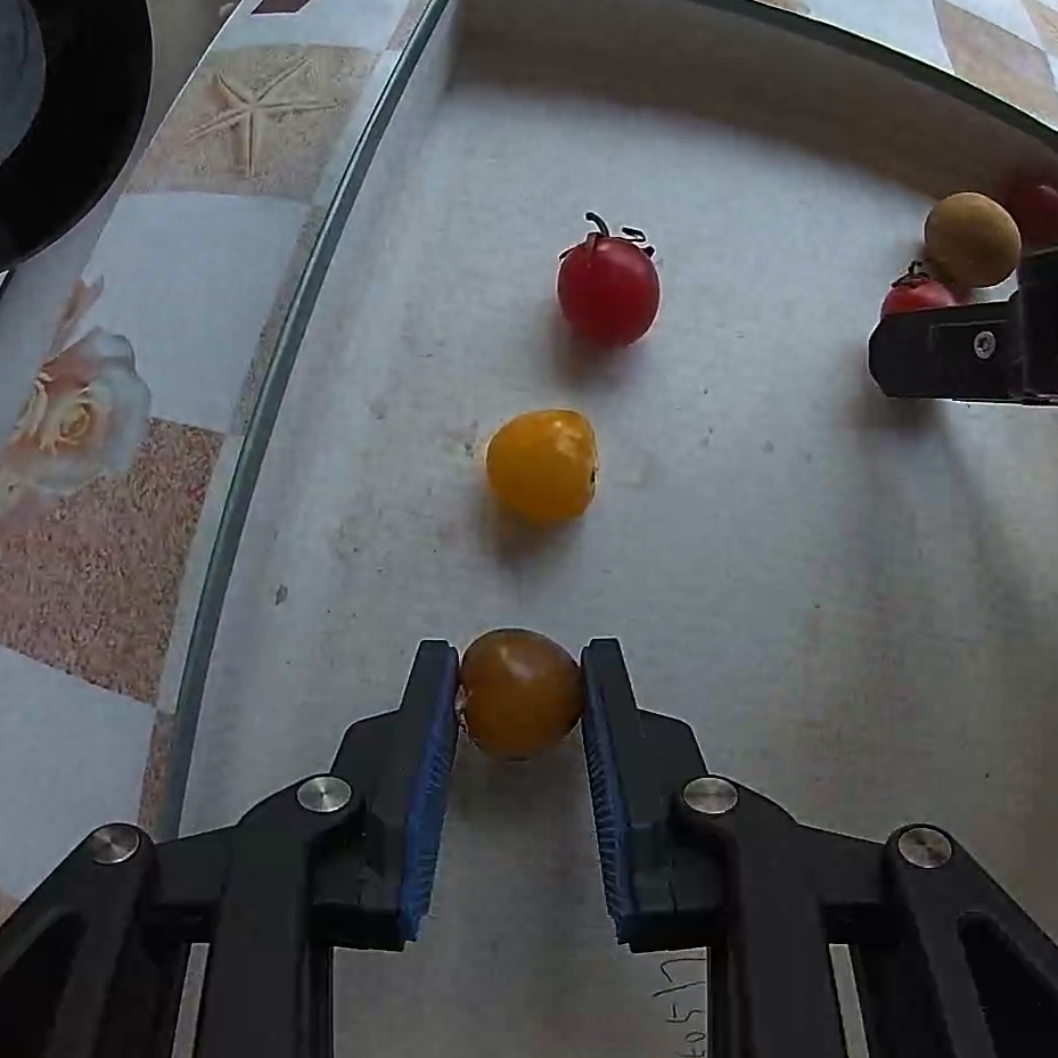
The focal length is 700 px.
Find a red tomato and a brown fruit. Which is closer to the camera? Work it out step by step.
Red tomato: at (606, 275), depth ≈ 13.8 cm
Brown fruit: at (517, 680), depth ≈ 11.3 cm
Compare the depths: 11.3 < 13.8
Closer: brown fruit
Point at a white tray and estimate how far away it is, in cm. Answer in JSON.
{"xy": [897, 614], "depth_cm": 14.1}
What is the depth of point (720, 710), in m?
0.134
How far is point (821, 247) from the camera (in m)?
0.166
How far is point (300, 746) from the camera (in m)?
0.130
